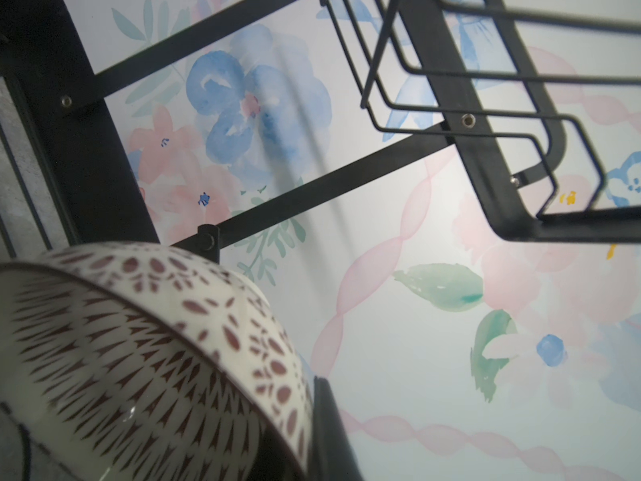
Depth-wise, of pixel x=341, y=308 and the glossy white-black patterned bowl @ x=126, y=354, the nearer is the glossy white-black patterned bowl @ x=126, y=354.
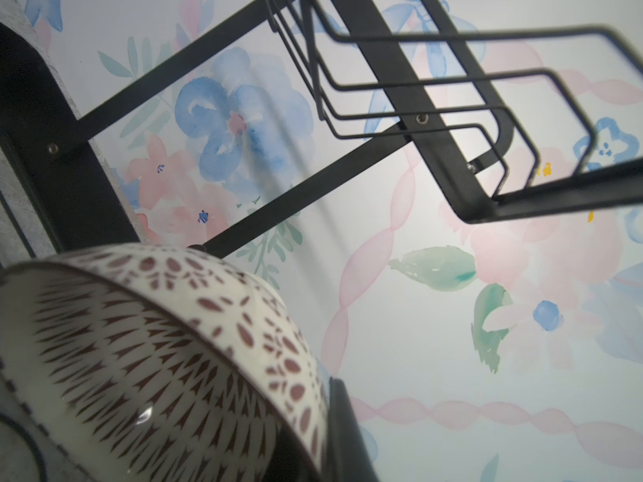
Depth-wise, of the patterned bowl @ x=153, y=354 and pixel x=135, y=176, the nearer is the patterned bowl @ x=153, y=354.
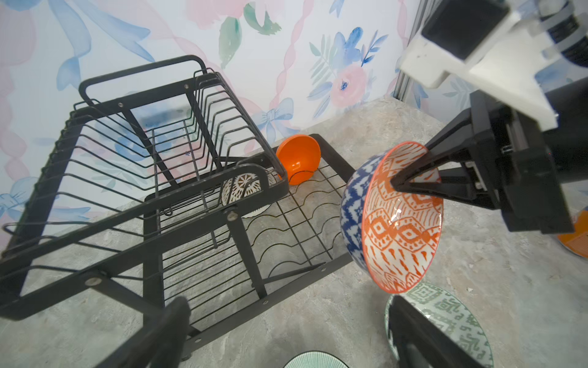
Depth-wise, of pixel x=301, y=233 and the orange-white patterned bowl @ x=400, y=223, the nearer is the orange-white patterned bowl @ x=400, y=223.
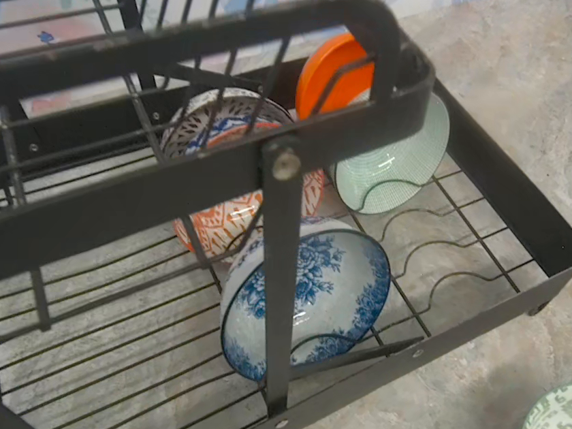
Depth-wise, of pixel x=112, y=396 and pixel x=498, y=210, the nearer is pixel x=112, y=396.
